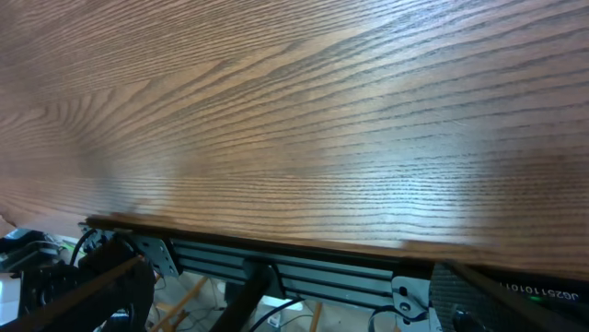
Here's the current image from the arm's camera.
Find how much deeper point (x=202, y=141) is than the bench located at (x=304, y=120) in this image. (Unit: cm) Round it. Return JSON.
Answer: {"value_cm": 7}
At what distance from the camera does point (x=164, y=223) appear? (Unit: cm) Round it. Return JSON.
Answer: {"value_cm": 44}
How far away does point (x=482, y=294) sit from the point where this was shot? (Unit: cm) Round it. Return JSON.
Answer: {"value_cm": 7}
